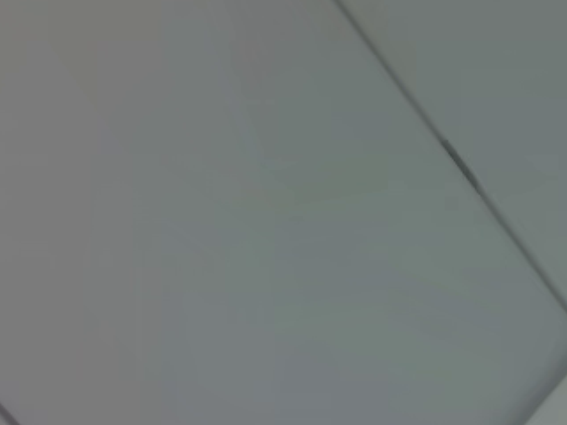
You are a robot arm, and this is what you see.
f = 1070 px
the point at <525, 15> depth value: 90 centimetres.
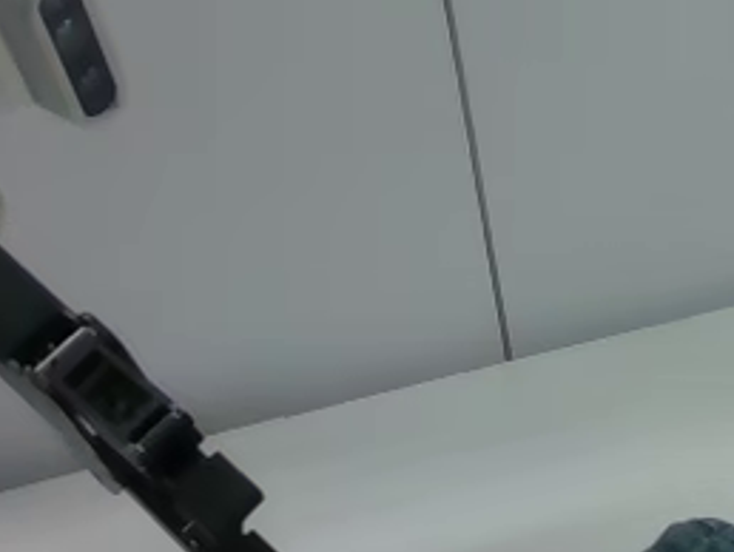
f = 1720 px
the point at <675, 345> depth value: 87 centimetres.
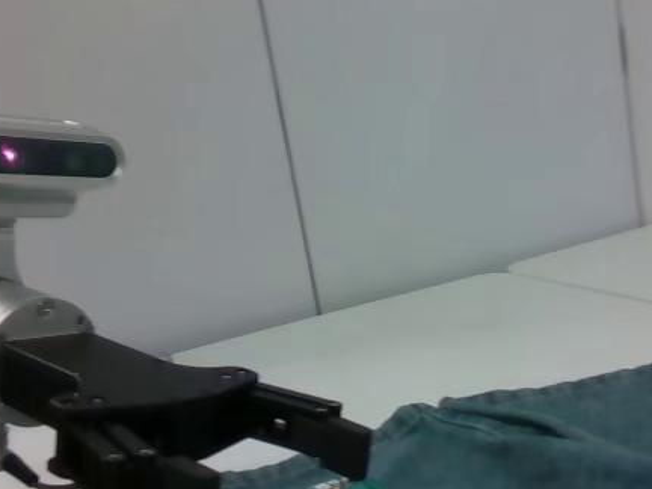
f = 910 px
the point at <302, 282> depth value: 90 centimetres.
